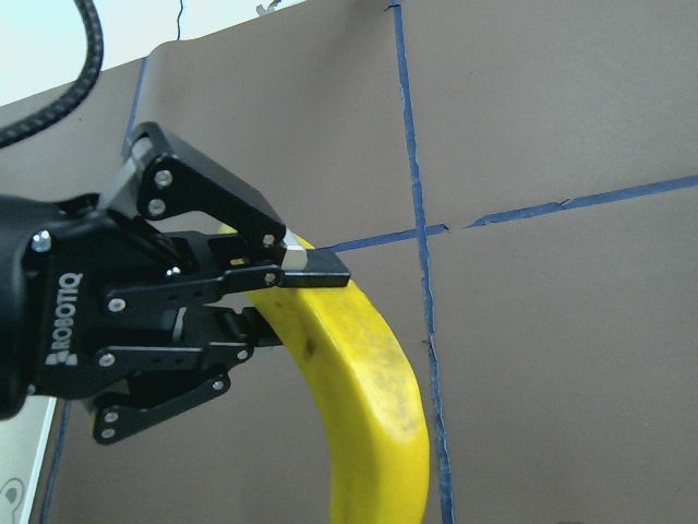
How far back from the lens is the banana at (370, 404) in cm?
18.8
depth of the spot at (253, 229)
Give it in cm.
18.2
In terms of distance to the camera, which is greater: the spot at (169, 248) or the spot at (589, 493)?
spot at (589, 493)
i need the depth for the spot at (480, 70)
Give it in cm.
54.8
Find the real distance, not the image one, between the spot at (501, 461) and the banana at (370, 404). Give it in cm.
24.1
